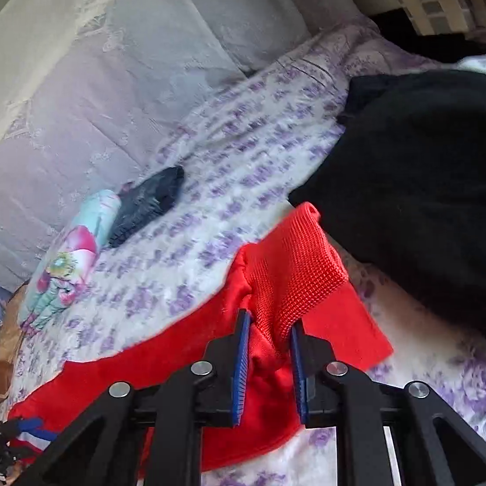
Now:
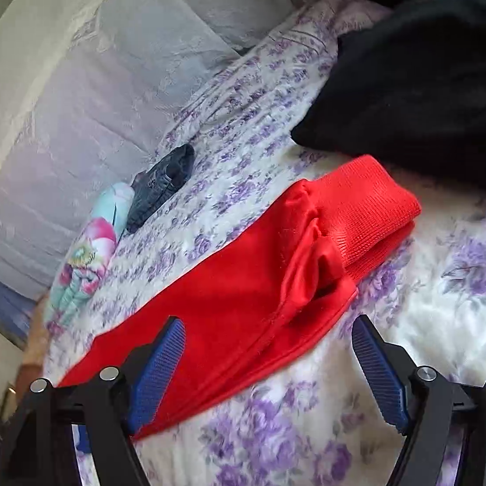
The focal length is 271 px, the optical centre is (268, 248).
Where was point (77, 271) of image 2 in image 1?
[55, 280]
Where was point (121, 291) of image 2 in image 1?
[98, 315]
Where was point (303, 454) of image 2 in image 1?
out of view
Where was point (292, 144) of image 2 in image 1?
[287, 204]
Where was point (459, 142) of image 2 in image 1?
[461, 288]
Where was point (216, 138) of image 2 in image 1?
[209, 164]
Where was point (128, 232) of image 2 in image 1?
[109, 245]
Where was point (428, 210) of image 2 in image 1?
[412, 338]
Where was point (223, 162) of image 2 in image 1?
[213, 199]
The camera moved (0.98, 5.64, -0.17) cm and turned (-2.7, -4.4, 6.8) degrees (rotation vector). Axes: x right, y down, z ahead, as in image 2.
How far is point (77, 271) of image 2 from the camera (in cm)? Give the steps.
In image 1: (55, 280)
Lens distortion: too large to triangulate
Depth by eye ≈ 55.1 cm
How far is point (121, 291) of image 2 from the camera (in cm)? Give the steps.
In image 1: (98, 315)
Lens distortion: too large to triangulate
Depth by eye ≈ 44.5 cm
